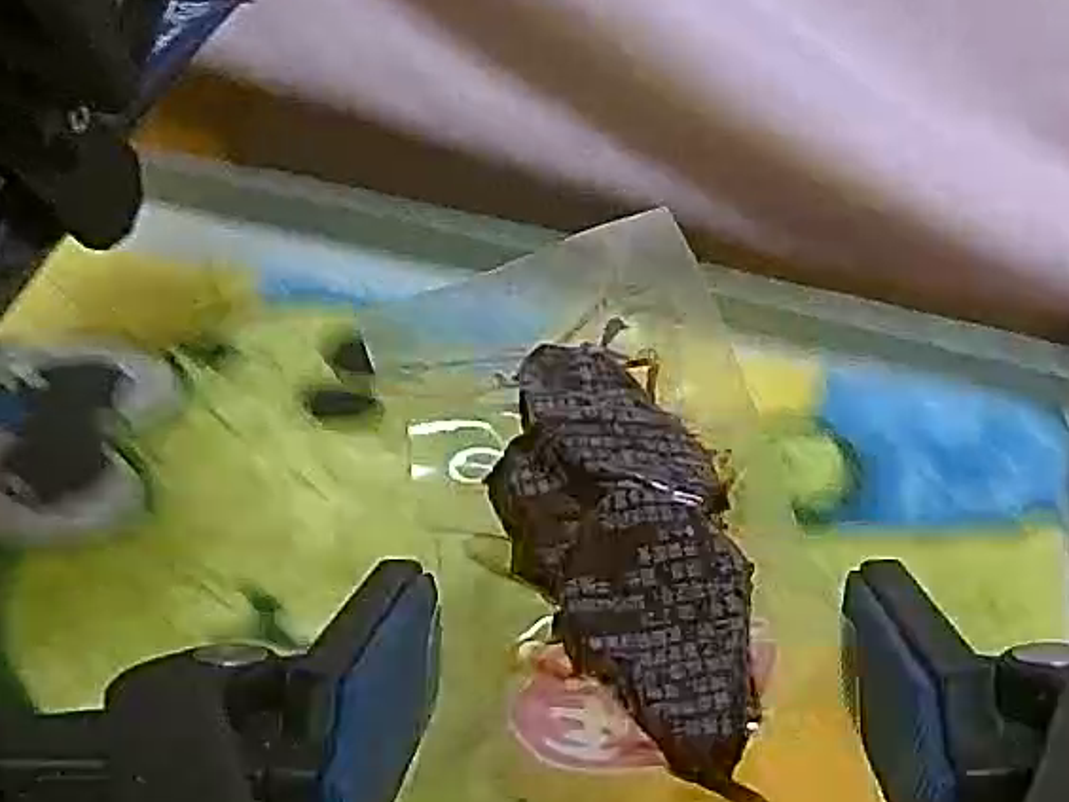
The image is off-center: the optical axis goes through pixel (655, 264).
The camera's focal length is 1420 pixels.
Prompt: in camera coordinates (x right, y down, z forward), what is the position of the dark snack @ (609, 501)? use metres.
Response: (-0.004, 0.026, 0.151)

